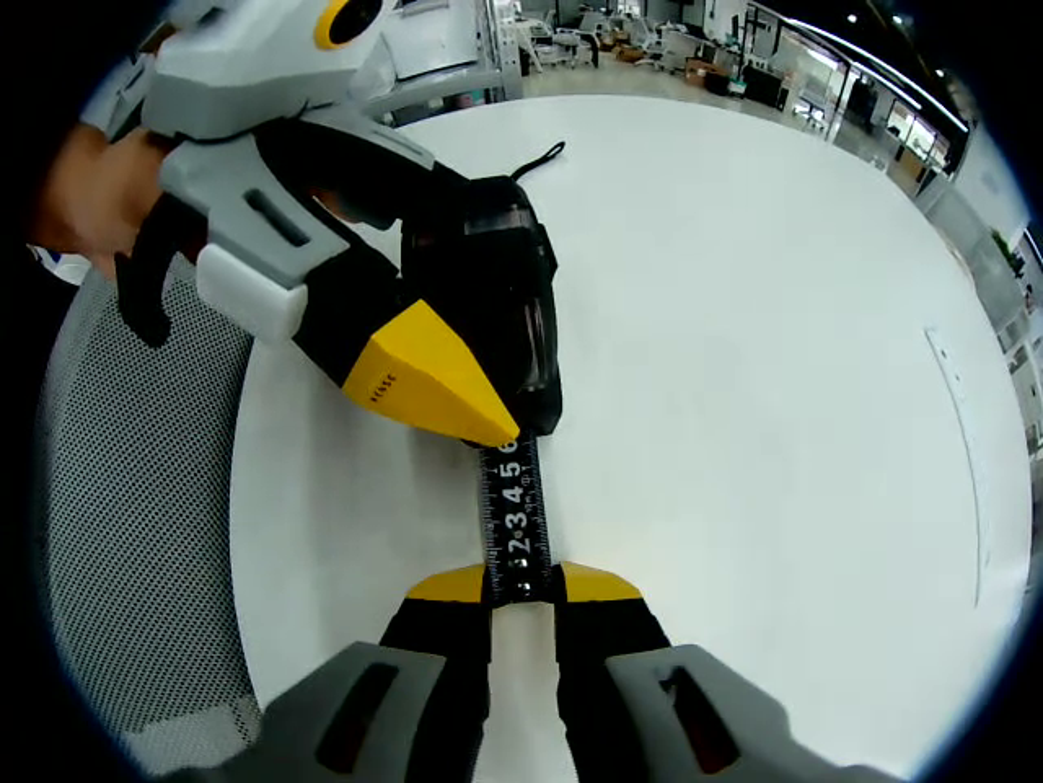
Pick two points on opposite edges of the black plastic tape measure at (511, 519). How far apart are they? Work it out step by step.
True size ~ 2.2 cm
Edges: (481, 520), (545, 518)
Size in pixels = sqrt((545 - 481)**2 + (520 - 518)**2) = 64 px
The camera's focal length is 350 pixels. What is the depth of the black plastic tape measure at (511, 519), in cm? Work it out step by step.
Depth = focal length * true size / size in pixels = 350 * 2.2 / 64 = 12.0 cm
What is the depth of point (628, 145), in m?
0.248
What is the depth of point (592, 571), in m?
0.095
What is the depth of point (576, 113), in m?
0.291
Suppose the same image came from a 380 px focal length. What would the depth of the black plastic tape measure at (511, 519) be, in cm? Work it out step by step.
Depth = focal length * true size / size in pixels = 380 * 2.2 / 64 = 13.1 cm
